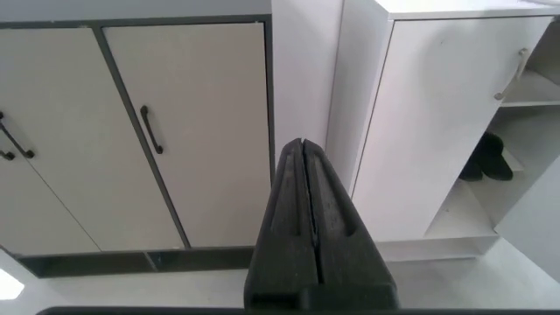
Please report the distance between the lens and the slim handle @ (x=521, y=70). I need it in inches. Roughly is fine. Don't use digits.
Answer:
nineteen inches
Figure out whether the surface at (x=119, y=158) or the surface at (x=184, y=227) is nearer the camera.
Answer:
the surface at (x=119, y=158)
Taking depth into account, what's the distance between the shelf @ (x=529, y=94) and the black slippers @ (x=486, y=160) in inches? Roughly is fine. Don't use digits.
Answer:
eight inches
What's the camera depth reading for the shelf @ (x=529, y=94) in inches? Roughly is fine. Don't use digits.
Answer:
twenty-four inches
how much behind the surface at (x=477, y=102) is the black slippers @ (x=486, y=160)
I need it in inches. Roughly is fine. Don't use digits.
Answer:
nine inches
How far does the surface at (x=234, y=73) lie from the point of view of this shot in inches? Roughly is fine. Don't use digits.
Answer:
eighteen inches
